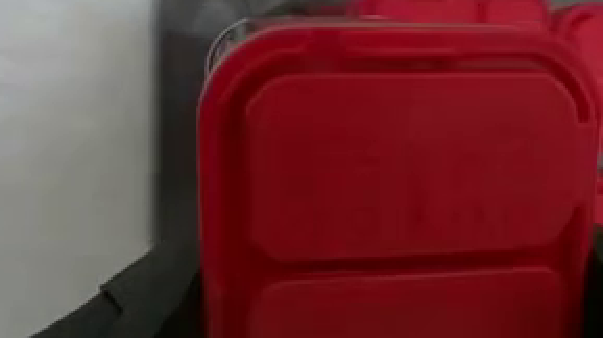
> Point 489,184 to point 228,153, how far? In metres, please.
I get 0.029 metres.
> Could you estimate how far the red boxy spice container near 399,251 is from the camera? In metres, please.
Maybe 0.075 metres.
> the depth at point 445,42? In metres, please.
About 0.072 metres from the camera.
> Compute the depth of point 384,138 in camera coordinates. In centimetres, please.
It's roughly 7.2 centimetres from the lens.
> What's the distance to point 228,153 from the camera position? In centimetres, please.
About 7.2 centimetres from the camera.
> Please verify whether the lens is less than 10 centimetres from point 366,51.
Yes.
